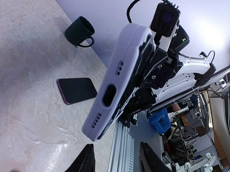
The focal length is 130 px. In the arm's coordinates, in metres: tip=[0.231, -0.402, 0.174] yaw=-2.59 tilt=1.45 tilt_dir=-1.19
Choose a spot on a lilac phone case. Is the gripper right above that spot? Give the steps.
Lilac phone case: at (120, 73)
Going straight down, the gripper lands at: (36, 164)
Error right in the image ~ -0.054 m, after correcting for the viewing angle (in raw pixels, the point is right of the landing spot)
Error up in the image ~ 0.004 m
Image right, in the arm's axes = (cos(yaw), sin(yaw)) = (cos(-2.59), sin(-2.59)) = (-0.852, -0.524)
Image up, in the arm's axes = (-sin(yaw), cos(yaw)) = (0.524, -0.852)
Move = error right * image right + error up * image up = -0.054 * (-0.852, -0.524) + 0.004 * (0.524, -0.852) = (0.048, 0.025) m
New position = tip + move = (0.231, -0.402) + (0.048, 0.025) = (0.279, -0.377) m
Length of the move = sqrt(0.048**2 + 0.025**2) = 0.054 m
Lined up (within 0.02 m)? 0.054 >= 0.02, so no
